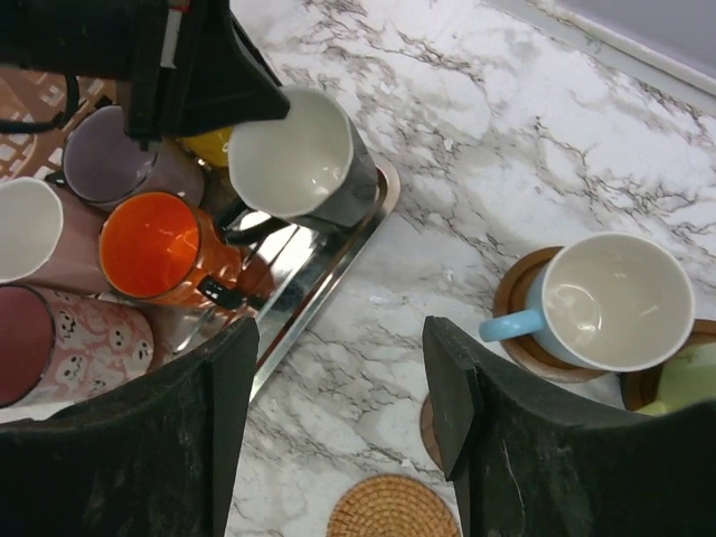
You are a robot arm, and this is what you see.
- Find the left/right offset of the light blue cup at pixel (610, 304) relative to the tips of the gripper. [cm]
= right 19.4
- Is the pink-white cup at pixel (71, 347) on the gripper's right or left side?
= left
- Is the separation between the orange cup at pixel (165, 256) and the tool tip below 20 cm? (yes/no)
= No.
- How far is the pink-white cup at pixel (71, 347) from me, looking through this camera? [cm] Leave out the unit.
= 30.7
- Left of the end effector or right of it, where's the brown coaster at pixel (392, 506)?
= right
